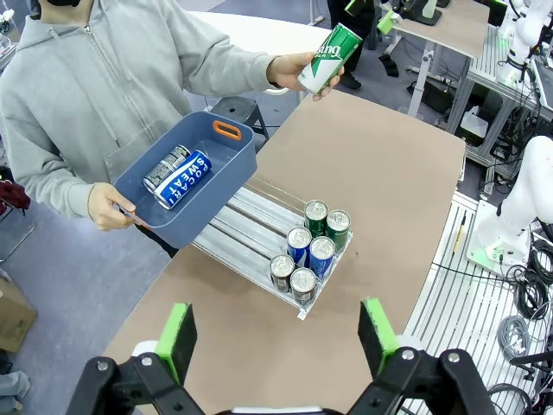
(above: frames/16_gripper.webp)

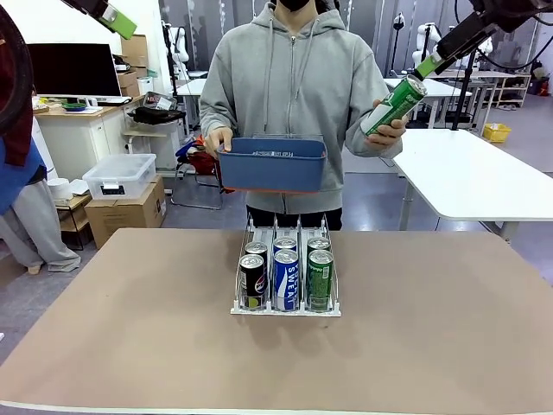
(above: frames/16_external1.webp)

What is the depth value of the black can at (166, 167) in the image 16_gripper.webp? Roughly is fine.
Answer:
About 25 in
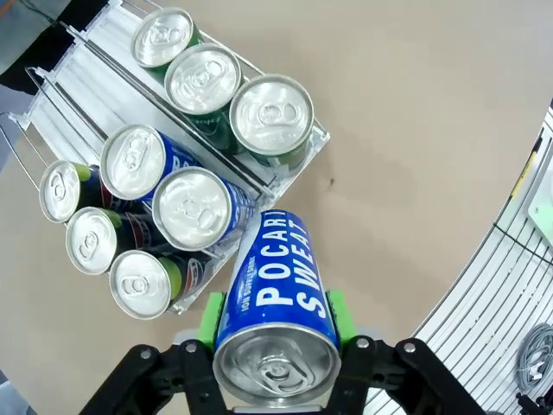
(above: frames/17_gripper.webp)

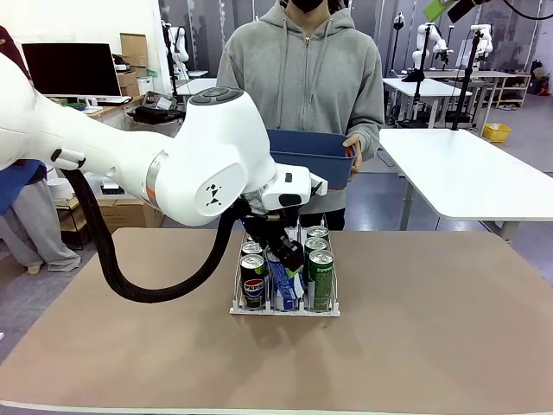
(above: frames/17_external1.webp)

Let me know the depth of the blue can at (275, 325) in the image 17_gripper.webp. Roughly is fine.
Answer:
About 4 in
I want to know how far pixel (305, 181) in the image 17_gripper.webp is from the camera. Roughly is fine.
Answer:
About 13 in
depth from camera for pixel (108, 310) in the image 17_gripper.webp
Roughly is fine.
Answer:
About 13 in
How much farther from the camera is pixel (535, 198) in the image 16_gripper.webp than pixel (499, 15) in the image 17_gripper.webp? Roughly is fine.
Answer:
11 in
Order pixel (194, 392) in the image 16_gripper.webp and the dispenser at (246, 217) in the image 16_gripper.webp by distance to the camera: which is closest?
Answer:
Pixel (194, 392) in the image 16_gripper.webp
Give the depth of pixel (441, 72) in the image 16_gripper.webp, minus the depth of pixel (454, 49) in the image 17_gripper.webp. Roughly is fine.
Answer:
90 in
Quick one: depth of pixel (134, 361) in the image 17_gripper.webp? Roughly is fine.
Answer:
About 4 in
